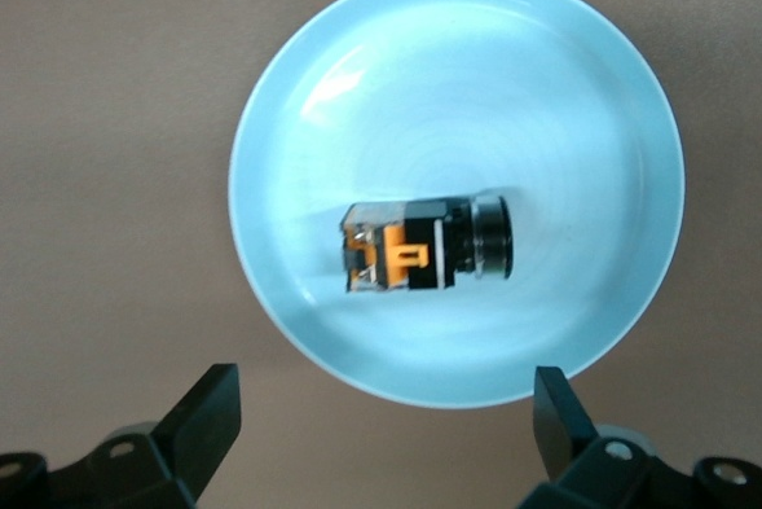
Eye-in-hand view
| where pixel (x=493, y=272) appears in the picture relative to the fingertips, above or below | Above. |
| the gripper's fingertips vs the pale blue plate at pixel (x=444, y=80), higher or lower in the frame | Lower. |
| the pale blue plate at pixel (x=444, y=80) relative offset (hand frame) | 2 cm to the right, 11 cm up, 5 cm forward. |
